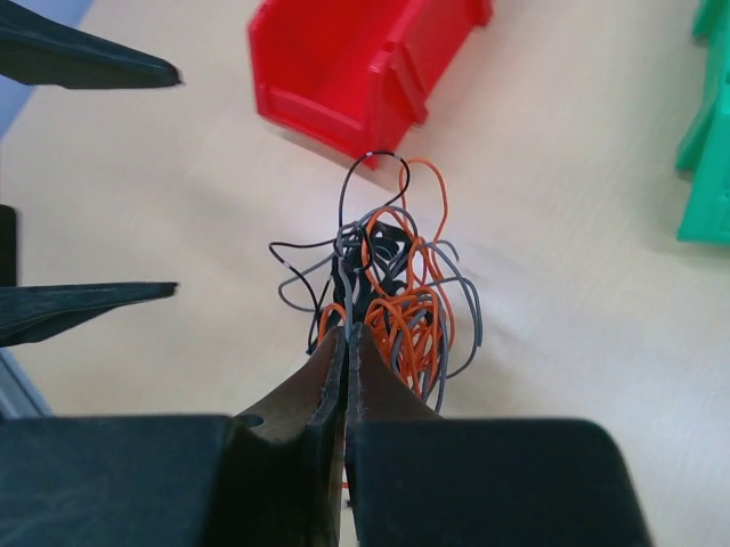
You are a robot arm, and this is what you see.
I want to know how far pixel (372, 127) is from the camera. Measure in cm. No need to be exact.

28cm

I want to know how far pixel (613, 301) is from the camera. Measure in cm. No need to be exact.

25cm

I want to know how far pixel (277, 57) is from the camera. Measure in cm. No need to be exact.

33cm

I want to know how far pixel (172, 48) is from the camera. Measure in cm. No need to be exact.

46cm

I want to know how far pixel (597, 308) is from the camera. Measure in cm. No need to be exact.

26cm

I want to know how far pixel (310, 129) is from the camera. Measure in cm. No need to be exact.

32cm

